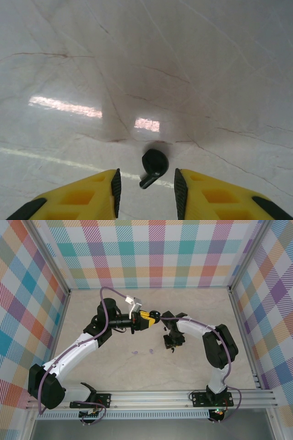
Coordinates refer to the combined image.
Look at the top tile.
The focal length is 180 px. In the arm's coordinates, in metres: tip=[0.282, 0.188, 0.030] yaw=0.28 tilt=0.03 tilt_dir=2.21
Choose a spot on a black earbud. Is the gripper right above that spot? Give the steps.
Black earbud: pixel (153, 166)
Spot straight below the gripper: (147, 161)
Gap right in the image: about 0.005 m
Gap up in the image: about -0.002 m
Image right, in the arm's axes = (cos(yaw), sin(yaw)) = (cos(0.28), sin(0.28)) = (0.961, 0.276)
Image up, in the arm's axes = (-sin(yaw), cos(yaw)) = (-0.276, 0.961)
Move = gap right * image right + gap up * image up = 0.005 * (0.961, 0.276) + (-0.002) * (-0.276, 0.961) = (0.005, -0.001) m
Target = tip + move = (0.282, 0.188) + (0.005, -0.001) = (0.287, 0.187) m
Distance to move = sqrt(0.005^2 + (-0.001)^2) = 0.005 m
Lined up (within 0.02 m)? 0.005 < 0.02, so yes
